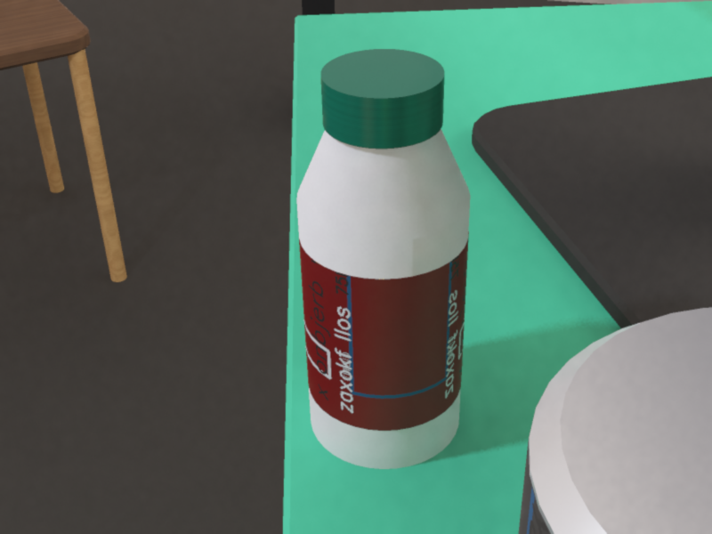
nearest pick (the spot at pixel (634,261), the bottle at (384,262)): the bottle at (384,262)
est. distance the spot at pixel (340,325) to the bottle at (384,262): 25 mm
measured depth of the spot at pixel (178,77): 2517 mm
